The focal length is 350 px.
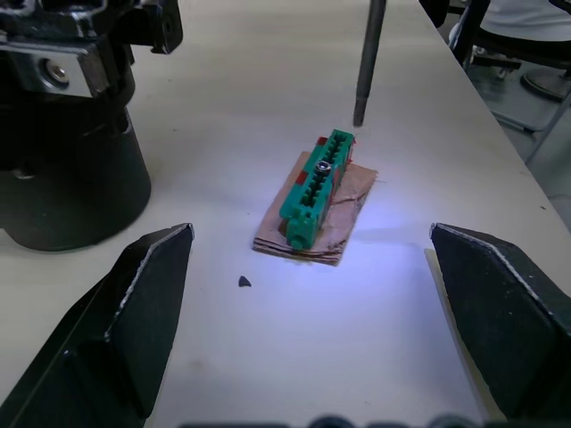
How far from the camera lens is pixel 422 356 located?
88 mm

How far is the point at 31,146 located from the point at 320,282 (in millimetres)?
79

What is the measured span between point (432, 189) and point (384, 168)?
0.02 m

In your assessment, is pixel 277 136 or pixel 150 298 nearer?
pixel 150 298

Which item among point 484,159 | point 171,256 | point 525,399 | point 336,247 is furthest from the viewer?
point 484,159

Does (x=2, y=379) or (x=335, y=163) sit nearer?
(x=2, y=379)

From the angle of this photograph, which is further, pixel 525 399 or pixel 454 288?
pixel 454 288

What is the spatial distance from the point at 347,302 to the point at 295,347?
19mm

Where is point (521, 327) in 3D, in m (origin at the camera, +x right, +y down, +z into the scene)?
(0.044, 0.021, 0.064)

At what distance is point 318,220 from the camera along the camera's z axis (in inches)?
4.10

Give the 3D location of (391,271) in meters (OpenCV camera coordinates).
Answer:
(0.032, 0.018, 0.105)

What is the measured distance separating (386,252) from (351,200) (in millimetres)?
22

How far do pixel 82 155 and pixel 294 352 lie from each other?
0.239 feet

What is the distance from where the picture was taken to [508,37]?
88.2 centimetres

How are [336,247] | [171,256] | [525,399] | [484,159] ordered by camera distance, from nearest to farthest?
[525,399]
[171,256]
[336,247]
[484,159]

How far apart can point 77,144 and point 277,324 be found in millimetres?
68

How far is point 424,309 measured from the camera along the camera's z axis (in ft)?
0.32

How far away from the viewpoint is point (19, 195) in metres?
0.09

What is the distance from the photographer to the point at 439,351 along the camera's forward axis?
88 millimetres

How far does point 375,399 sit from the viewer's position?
0.265ft

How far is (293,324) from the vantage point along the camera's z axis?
0.09m

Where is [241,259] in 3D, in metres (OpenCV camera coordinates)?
(-0.013, 0.014, 0.107)

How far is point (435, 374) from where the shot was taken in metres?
0.09
